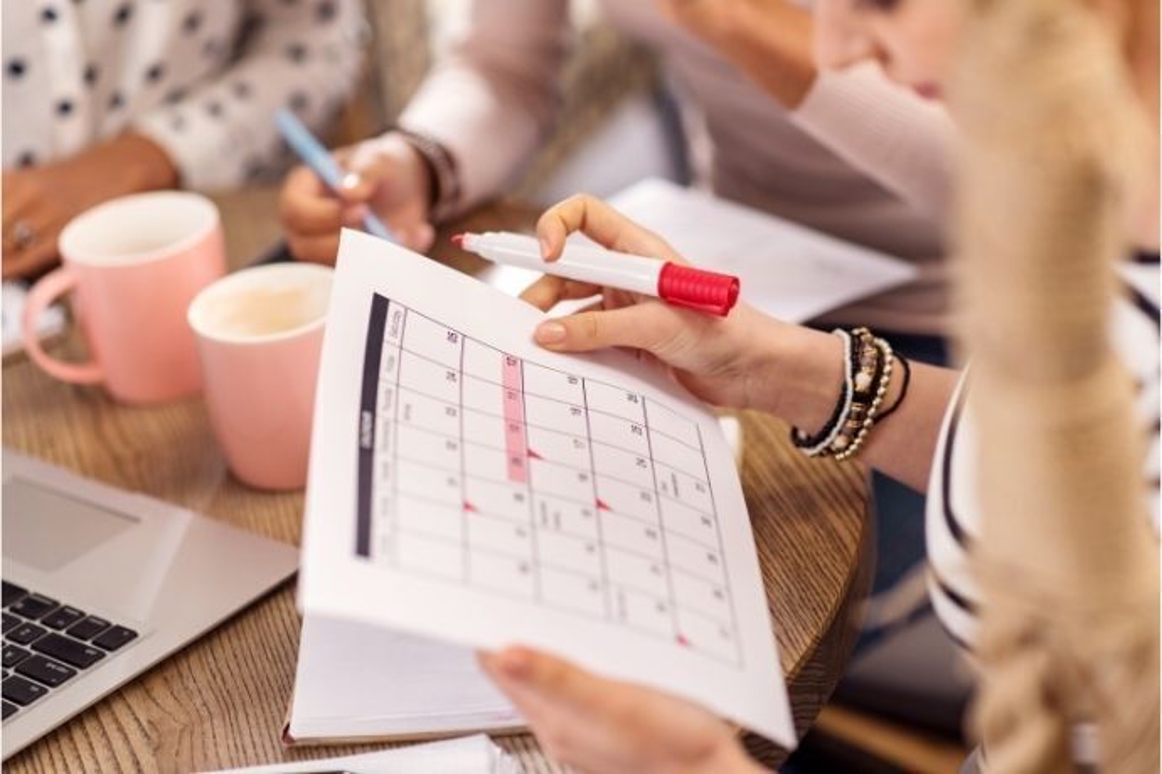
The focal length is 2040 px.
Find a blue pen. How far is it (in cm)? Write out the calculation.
Location: (322, 165)
Opposite edges: (277, 113), (389, 241)
Span in pixels = sqrt((389 - 277)^2 + (241 - 113)^2) = 170 px
True span: about 10.4 cm
Distance from the camera = focal length * true span / span in pixels = 2040 * 10.4 / 170 = 124.8 cm
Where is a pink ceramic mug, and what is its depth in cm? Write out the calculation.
Location: (263, 367)
Opposite edges: (261, 488), (263, 266)
Span in pixels = sqrt((263 - 261)^2 + (488 - 266)^2) = 222 px
True span: about 11.4 cm
Distance from the camera = focal length * true span / span in pixels = 2040 * 11.4 / 222 = 104.8 cm
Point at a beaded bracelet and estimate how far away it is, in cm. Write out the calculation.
Location: (854, 397)
Opposite edges: (829, 455), (881, 339)
Span in pixels = sqrt((881 - 829)^2 + (455 - 339)^2) = 127 px
True span: about 6.4 cm
Distance from the camera = focal length * true span / span in pixels = 2040 * 6.4 / 127 = 102.8 cm
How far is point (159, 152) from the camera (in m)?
1.410
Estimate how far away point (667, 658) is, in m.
0.835
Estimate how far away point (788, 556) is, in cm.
98.8
